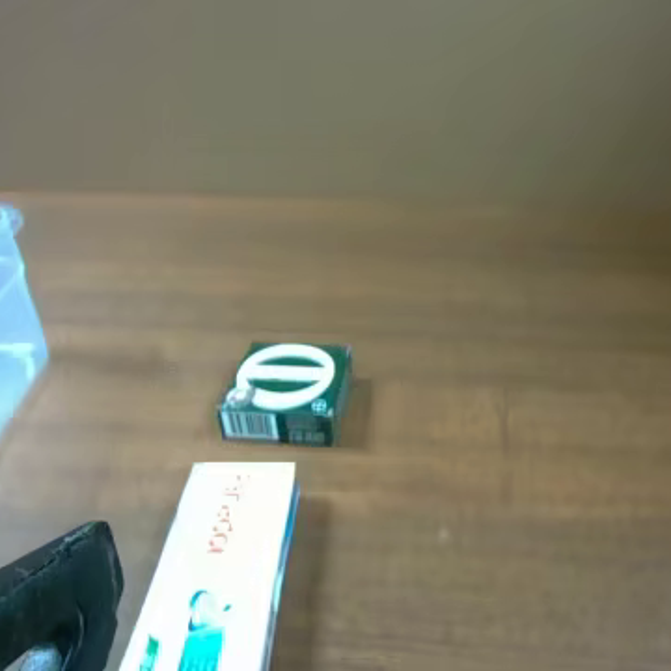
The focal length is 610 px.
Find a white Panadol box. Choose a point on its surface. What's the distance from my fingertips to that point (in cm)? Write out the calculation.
Where the fingertips would meet: pixel (423, 555), depth: about 9.5 cm
White Panadol box: pixel (209, 612), depth: about 23.0 cm
Ahead = object depth - fingertip depth = 23.0 - 9.5 = 13.5 cm
Right of the fingertips: about -8.2 cm
Down from the fingertips: about 7.2 cm
Straight-line distance = sqrt(ahead^2 + right^2 + down^2) = sqrt(13.5^2 + (-8.2)^2 + 7.2^2) = 17.4 cm
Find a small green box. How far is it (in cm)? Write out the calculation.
Pixel: (284, 407)
Opposite edges: (227, 388), (346, 396)
Apparent size = sqrt((346 - 227)^2 + (396 - 388)^2) = 119 px
Real size: about 6.7 cm
Distance = focal length * real size / apparent size = 610 * 6.7 / 119 = 34.3 cm
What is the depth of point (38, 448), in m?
0.33
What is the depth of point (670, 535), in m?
0.30
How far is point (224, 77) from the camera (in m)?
0.55
